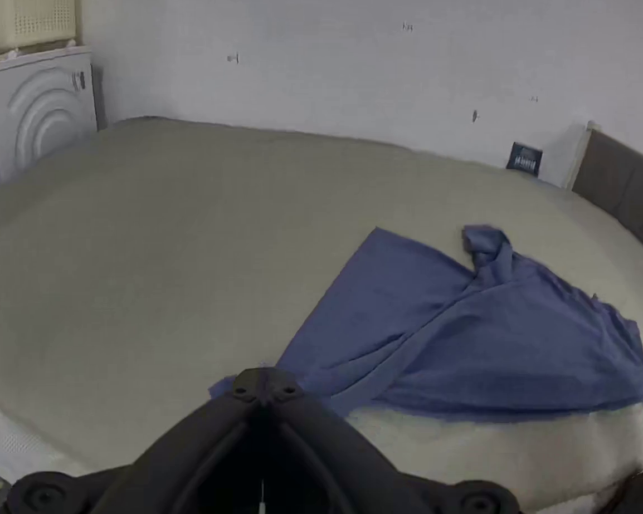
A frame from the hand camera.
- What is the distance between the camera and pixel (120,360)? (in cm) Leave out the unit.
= 27.5
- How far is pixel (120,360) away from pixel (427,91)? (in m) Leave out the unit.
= 1.248
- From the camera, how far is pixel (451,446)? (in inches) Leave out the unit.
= 10.5
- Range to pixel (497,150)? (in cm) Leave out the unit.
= 118.0
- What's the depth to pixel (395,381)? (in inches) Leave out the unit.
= 12.0
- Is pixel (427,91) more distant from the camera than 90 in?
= no
